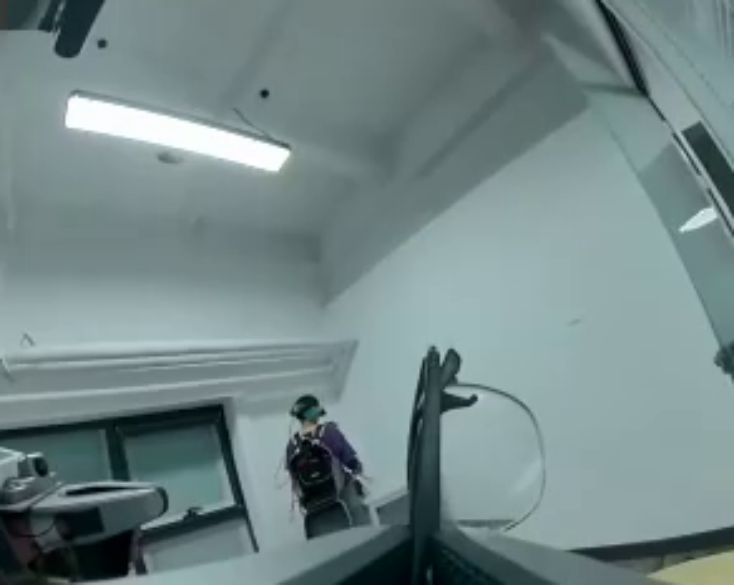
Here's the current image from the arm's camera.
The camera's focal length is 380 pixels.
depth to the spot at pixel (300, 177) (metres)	3.27
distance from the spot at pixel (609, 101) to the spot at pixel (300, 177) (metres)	2.55
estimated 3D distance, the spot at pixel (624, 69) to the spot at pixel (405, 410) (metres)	2.62
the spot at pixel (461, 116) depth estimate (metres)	2.61
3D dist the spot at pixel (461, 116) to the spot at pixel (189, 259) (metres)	2.46
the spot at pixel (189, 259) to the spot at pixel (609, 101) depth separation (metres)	2.02
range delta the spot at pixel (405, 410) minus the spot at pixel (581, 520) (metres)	1.13
